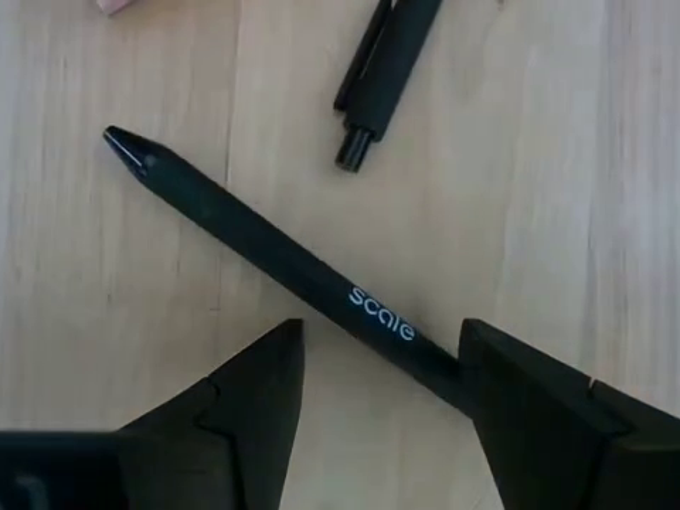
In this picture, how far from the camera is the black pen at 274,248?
9.5 centimeters
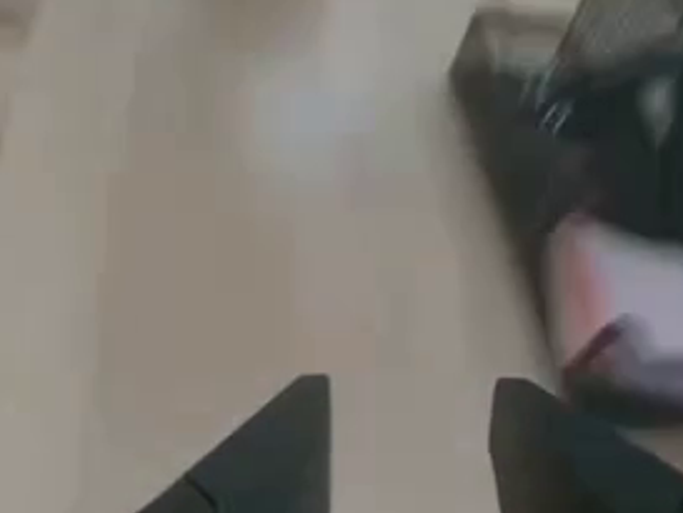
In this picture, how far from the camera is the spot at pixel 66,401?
26.0 centimeters
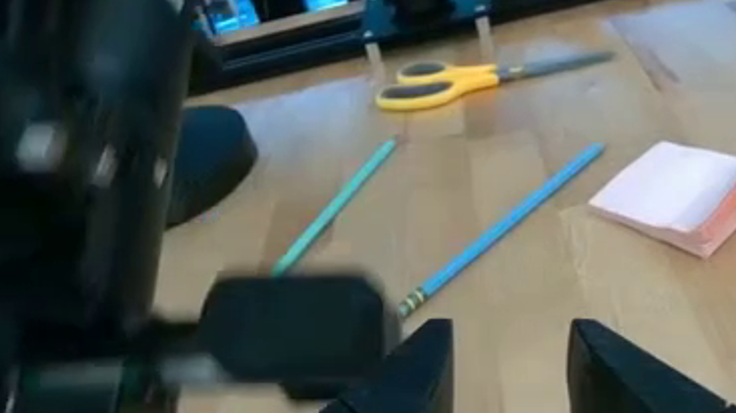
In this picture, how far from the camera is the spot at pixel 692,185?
34.6 centimeters
